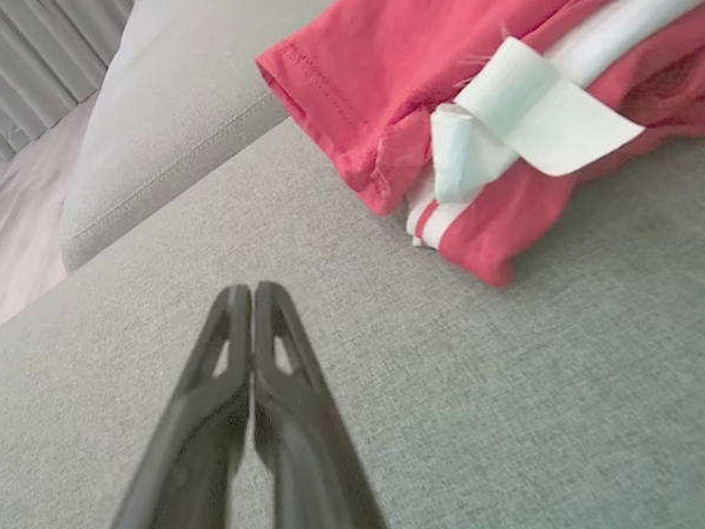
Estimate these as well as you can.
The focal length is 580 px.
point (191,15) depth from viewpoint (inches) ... 38.9
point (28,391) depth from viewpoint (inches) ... 12.5
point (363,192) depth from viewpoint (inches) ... 9.7
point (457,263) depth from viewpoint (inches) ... 8.2
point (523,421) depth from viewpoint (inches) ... 6.8
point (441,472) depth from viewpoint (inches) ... 6.8
